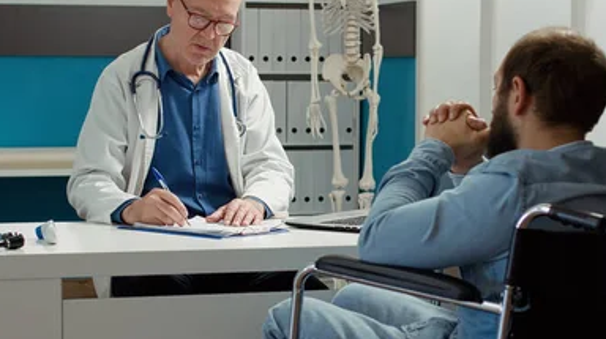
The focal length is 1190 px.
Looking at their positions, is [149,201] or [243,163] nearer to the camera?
[149,201]

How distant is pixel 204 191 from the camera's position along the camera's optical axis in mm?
2845

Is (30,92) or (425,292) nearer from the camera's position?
(425,292)

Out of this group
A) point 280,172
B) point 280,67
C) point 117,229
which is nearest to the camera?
point 117,229

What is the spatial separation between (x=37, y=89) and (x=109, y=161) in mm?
2623

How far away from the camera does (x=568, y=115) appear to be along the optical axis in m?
1.73

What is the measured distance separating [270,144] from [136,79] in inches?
15.1

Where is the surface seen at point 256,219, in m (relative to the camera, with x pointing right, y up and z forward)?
(-0.10, -0.11, 2.55)

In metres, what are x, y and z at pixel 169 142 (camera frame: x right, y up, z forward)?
(-0.32, 0.06, 2.82)

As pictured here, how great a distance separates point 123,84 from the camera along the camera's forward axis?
2784 mm

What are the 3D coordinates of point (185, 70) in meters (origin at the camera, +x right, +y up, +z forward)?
(-0.28, 0.24, 2.85)

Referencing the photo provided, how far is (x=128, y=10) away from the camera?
5.24 metres

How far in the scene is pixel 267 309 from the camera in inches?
84.7

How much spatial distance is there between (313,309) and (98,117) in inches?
42.3

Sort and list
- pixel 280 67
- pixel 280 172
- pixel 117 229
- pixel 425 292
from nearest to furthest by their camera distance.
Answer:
pixel 425 292, pixel 117 229, pixel 280 172, pixel 280 67

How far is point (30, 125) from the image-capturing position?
522 centimetres

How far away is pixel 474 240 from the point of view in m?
1.67

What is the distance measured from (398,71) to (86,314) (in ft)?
9.99

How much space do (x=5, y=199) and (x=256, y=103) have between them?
2616mm

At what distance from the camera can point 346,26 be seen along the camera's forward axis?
14.6 ft

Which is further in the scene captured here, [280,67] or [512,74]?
[280,67]

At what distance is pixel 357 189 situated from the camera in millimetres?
5212

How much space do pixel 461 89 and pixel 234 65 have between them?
1.77 meters
